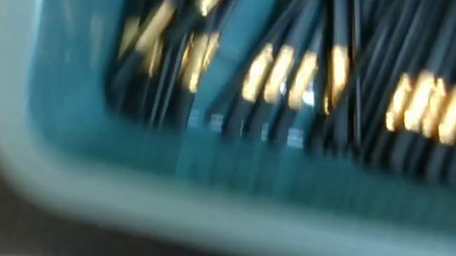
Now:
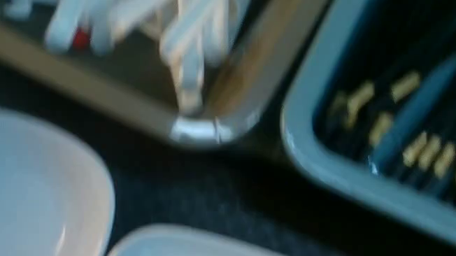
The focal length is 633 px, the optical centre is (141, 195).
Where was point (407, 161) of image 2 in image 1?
[248, 94]
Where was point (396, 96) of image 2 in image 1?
[205, 7]
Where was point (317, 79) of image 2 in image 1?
[8, 59]
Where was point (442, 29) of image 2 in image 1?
out of view
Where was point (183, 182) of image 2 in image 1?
out of view
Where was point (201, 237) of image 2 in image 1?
out of view
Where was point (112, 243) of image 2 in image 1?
out of view
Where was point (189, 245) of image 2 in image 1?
out of view
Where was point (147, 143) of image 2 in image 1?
out of view
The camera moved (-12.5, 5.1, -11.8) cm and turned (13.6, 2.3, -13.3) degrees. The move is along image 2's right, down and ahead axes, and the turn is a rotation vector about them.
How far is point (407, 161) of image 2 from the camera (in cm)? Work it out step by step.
Match in image 1: (248, 94)
Lens distortion: small
Without the rotation = (248, 94) rotated by (-13.6, -2.3, 13.3) degrees = (224, 268)
Shift in x = 224 - 407 = -183 px
Pixels from centre = 224 - 141 = 83 px
Depth = (focal length × move right - pixels from centre × move ahead) / shift = (633 × (-12.5) - 83 × (-11.8)) / (-183) = (-7912.5 - (-979.4)) / (-183) = -6933.1 / (-183) = 37.9 cm
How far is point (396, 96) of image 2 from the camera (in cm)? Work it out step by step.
Match in image 1: (205, 7)
Lens distortion: small
Without the rotation = (205, 7) rotated by (-13.6, -2.3, 13.3) degrees = (200, 177)
Shift in x = 200 - 396 = -196 px
Pixels from centre = 200 - 141 = 59 px
Depth = (focal length × move right - pixels from centre × move ahead) / shift = (633 × (-12.5) - 59 × (-11.8)) / (-196) = (-7912.5 - (-696.2)) / (-196) = -7216.3 / (-196) = 36.8 cm
